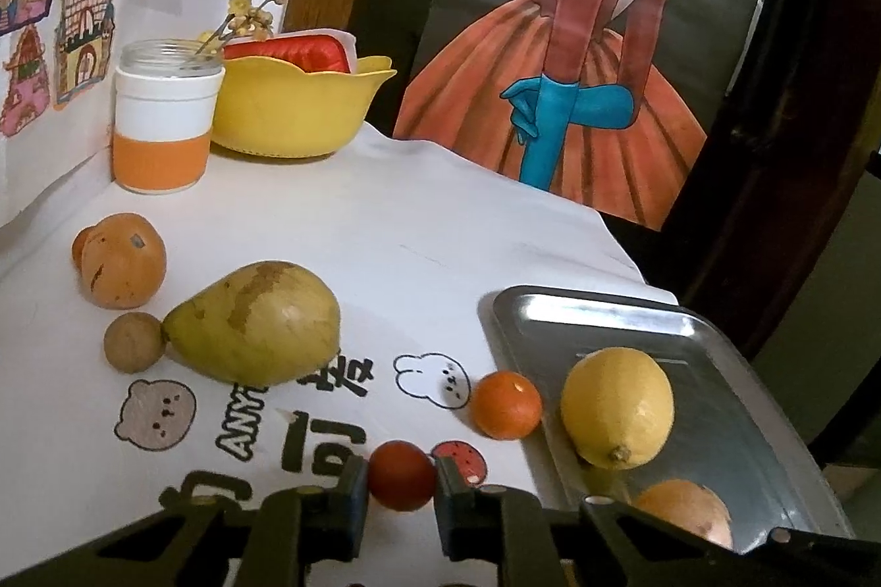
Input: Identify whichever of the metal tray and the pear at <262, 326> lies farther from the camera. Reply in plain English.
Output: As for the metal tray and the pear at <262, 326>, the farther away is the metal tray.
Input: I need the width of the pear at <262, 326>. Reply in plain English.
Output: The real-world width of the pear at <262, 326> is close to 1.9 in.
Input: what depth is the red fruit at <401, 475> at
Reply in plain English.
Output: The red fruit at <401, 475> is at a depth of 5.9 in.
